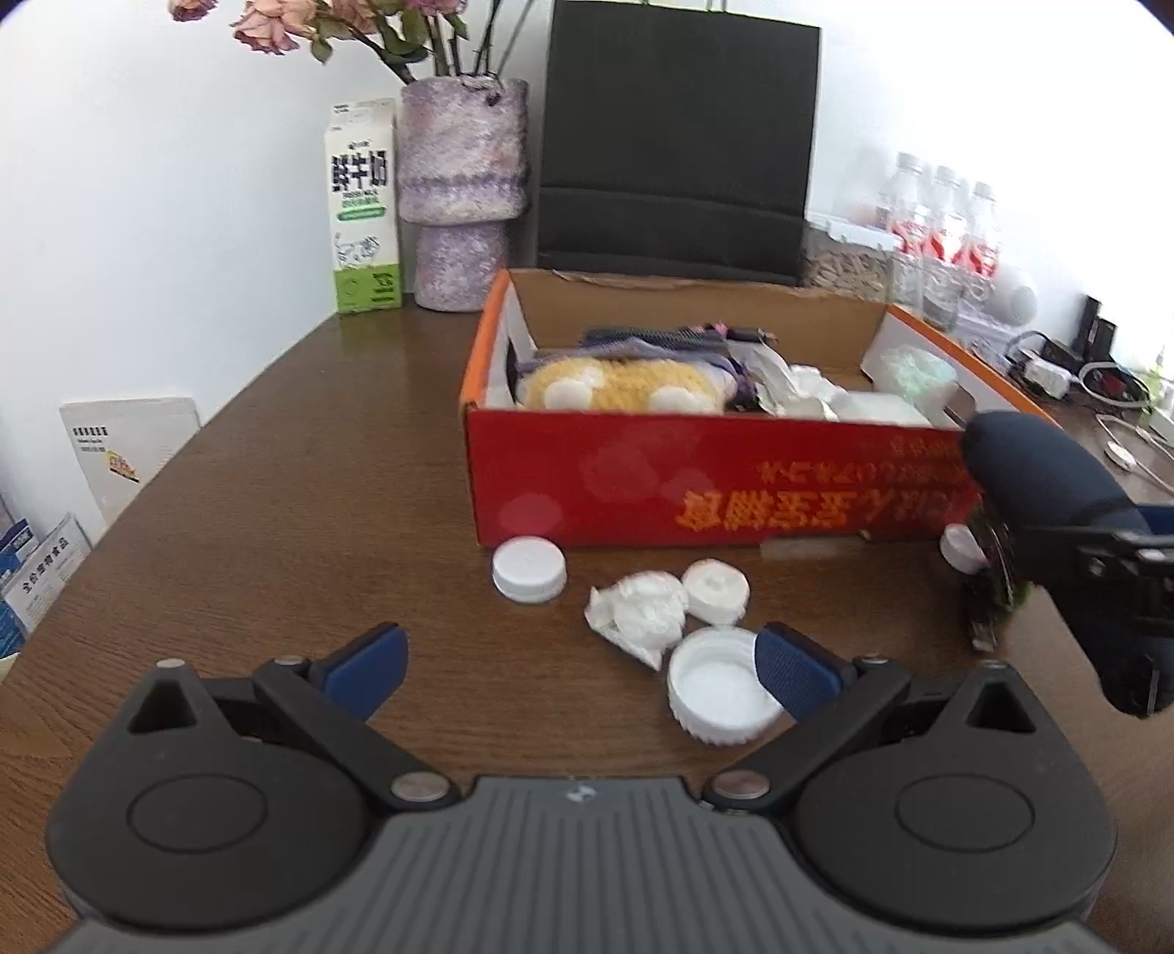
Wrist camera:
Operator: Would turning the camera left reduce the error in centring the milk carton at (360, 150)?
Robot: Yes.
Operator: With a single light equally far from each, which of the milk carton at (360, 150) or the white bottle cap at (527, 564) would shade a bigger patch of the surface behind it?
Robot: The milk carton.
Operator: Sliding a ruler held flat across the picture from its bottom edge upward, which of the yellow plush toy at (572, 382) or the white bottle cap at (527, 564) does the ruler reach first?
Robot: The white bottle cap.
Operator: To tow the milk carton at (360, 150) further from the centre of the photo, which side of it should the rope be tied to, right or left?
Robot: Left.
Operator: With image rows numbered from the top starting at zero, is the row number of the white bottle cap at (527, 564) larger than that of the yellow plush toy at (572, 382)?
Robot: Yes.
